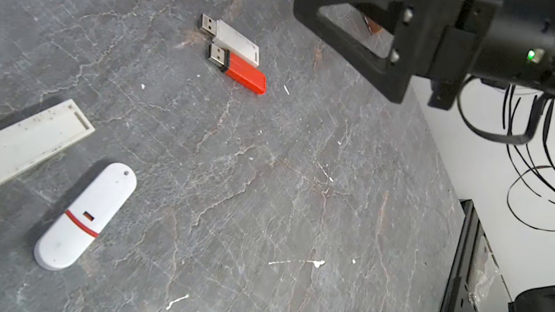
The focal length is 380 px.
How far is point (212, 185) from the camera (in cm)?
25.5
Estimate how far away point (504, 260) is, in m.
0.759
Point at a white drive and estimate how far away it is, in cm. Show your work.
Pixel: (70, 234)
Edge pixels: (42, 266), (131, 169)
Size in the image = sqrt((131 - 42)^2 + (266 - 169)^2) = 132 px
Physical size ≈ 6.1 cm
Distance from the camera = focal length * physical size / size in the image = 380 * 6.1 / 132 = 17.6 cm
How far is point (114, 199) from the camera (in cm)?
19.3
